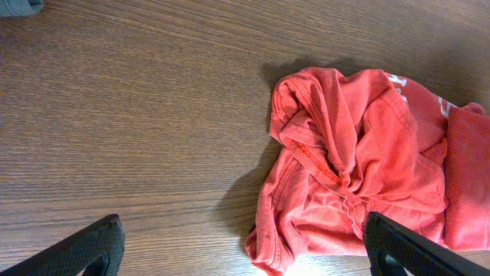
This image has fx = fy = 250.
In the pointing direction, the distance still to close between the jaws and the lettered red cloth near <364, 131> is 16.4 centimetres.
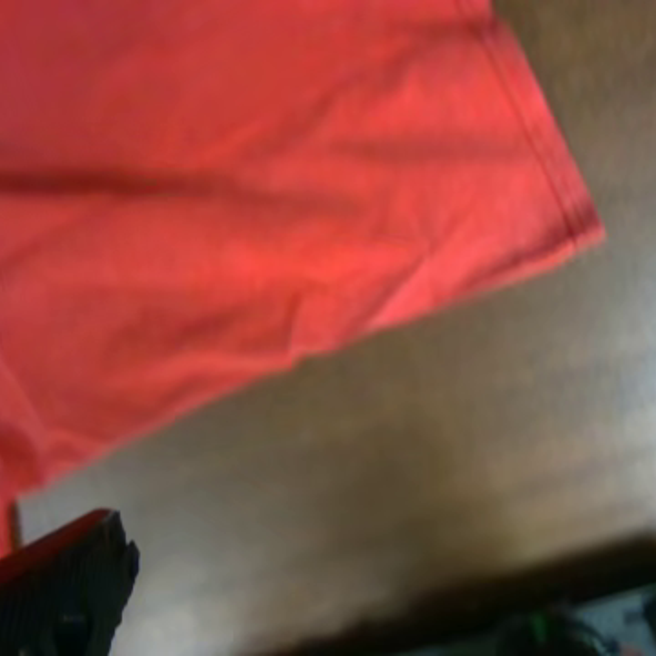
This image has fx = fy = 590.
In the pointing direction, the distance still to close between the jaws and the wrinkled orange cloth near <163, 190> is 24.6 centimetres.
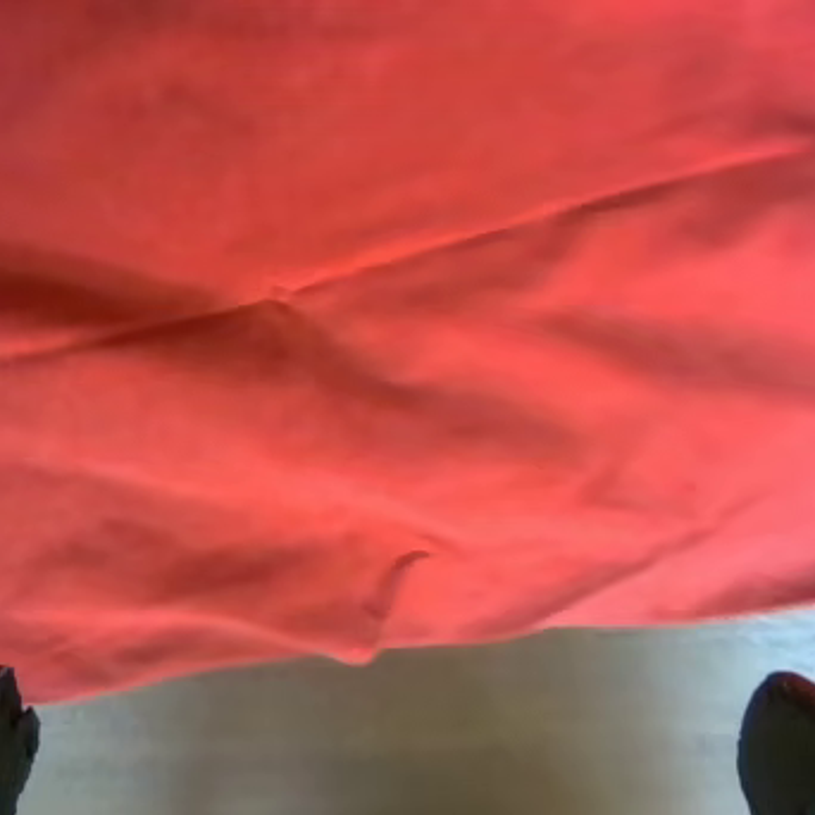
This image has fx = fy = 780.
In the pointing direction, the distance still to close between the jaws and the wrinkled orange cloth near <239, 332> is 13.2 centimetres.
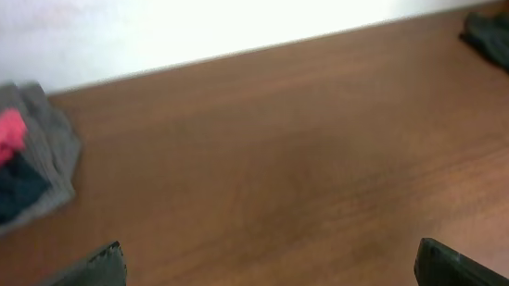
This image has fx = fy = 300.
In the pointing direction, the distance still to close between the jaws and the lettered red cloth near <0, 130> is 26.5 centimetres.
